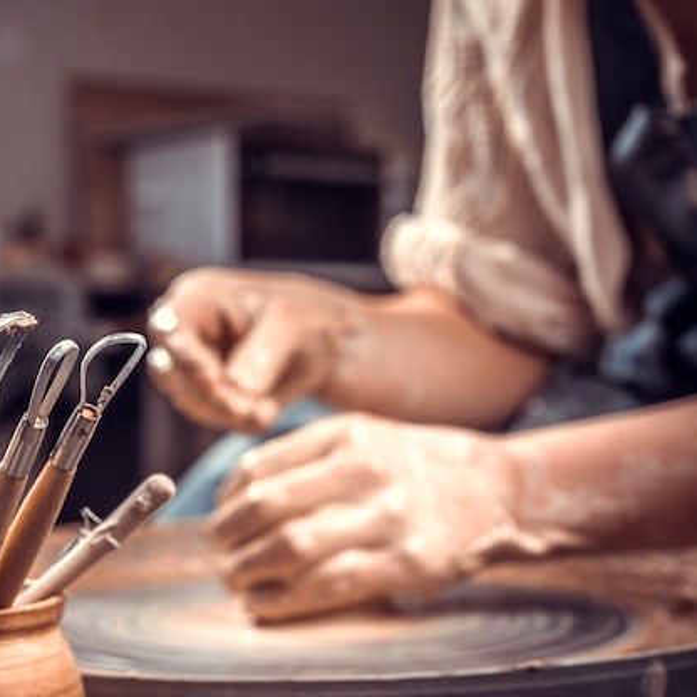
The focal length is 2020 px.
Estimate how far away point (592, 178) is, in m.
1.596
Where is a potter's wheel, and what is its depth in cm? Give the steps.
Position in the image: (335, 640)
Edge pixels: (69, 635), (637, 625)
Span in the image = √((637 - 69)² + (635 - 625)²) = 568 px
Actual span ≈ 31.6 cm
Depth = focal length · actual span / span in the image = 2020 · 31.6 / 568 = 112.4 cm
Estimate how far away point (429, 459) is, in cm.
116.8
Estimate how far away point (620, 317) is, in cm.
165.4
